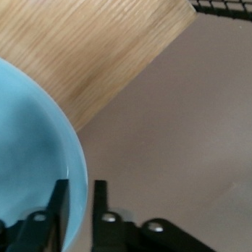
I'd like to know the vertical offset, gripper frame, from my fingers' line to the board at (50, 9). Use a full sentence.

The up/down move of the end effector in its own frame that lines it up with the board at (50, 9) is 4.2 inches up.

Would the gripper have to move left or right to meet the board at (50, 9)? Use a full sentence.

To center on the board at (50, 9), the arm must translate left.

